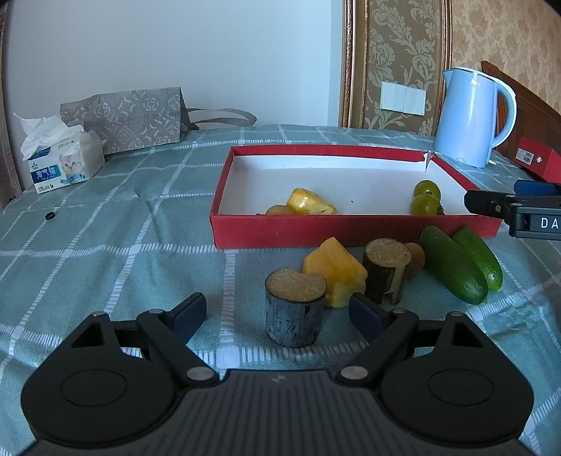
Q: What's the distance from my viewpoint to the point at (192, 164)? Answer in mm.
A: Maybe 386 mm.
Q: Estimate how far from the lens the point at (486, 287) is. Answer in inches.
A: About 5.9 in from the camera.
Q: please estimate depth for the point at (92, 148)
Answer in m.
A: The camera is 0.360 m from the point at (92, 148).
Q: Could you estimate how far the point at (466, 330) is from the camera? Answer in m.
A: It's roughly 0.073 m from the lens.
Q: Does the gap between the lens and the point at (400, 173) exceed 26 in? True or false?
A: False.
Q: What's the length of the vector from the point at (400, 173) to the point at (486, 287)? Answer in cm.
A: I'd say 24.9 cm.
